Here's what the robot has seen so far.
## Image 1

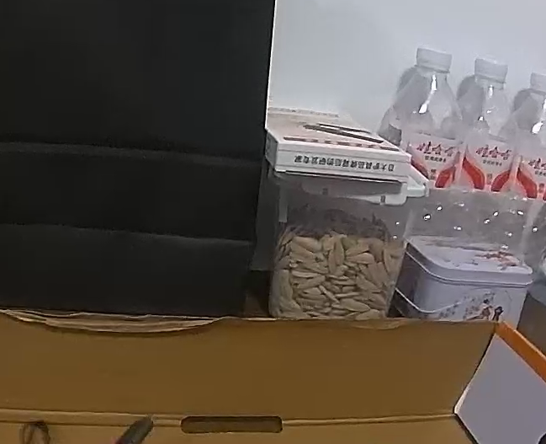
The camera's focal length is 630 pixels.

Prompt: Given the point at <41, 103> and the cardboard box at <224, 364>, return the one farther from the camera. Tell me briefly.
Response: The point at <41, 103> lies farther out.

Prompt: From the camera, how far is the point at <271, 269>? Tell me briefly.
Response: The camera is 0.494 m from the point at <271, 269>.

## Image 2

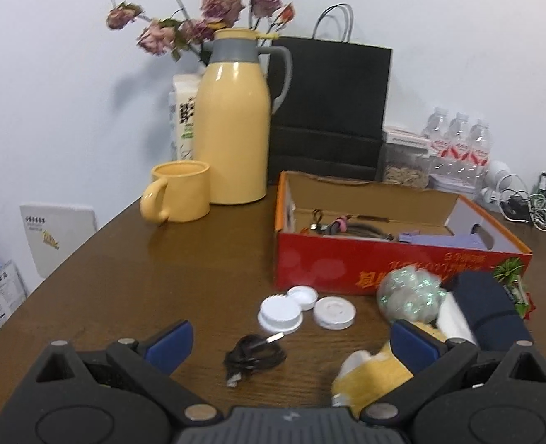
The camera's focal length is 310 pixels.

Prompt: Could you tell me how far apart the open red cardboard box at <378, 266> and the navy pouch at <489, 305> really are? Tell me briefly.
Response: Straight line: 0.126 m.

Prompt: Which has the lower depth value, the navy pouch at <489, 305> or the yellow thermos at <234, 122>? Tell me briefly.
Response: It looks like the navy pouch is nearer.

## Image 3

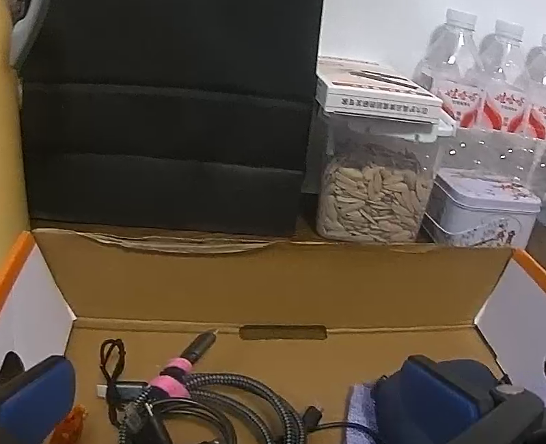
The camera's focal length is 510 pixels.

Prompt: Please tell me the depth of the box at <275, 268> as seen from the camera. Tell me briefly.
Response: It's about 0.312 m away.

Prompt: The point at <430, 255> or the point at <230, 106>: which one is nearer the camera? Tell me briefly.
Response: The point at <430, 255> is nearer.

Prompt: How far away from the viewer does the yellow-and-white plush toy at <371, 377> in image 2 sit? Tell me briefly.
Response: Its depth is about 0.163 m.

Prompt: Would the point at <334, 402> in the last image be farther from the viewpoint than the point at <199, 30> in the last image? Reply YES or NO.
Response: NO.

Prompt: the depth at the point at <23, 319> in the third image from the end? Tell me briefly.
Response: Looks like 0.299 m.

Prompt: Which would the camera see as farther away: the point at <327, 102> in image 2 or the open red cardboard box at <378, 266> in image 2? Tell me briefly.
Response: The point at <327, 102> in image 2 sits farther back.

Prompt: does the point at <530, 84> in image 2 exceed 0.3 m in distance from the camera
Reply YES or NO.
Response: YES.

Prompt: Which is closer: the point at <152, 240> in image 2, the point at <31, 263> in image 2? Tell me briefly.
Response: The point at <152, 240> in image 2 is nearer the lens.

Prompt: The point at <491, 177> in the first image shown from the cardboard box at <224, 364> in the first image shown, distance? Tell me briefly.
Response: My estimate is 0.348 m.

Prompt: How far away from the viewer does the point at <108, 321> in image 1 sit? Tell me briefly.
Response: Maybe 0.312 m.

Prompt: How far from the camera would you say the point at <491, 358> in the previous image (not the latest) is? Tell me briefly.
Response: It's about 0.074 m away.

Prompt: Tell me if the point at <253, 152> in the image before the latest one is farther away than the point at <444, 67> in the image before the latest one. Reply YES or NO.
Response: NO.

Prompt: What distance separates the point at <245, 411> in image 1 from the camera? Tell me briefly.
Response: It's roughly 0.347 m from the lens.

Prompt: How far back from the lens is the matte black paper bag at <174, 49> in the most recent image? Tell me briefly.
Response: Roughly 0.398 m.

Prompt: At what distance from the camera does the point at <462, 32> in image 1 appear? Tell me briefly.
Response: Looks like 0.571 m.

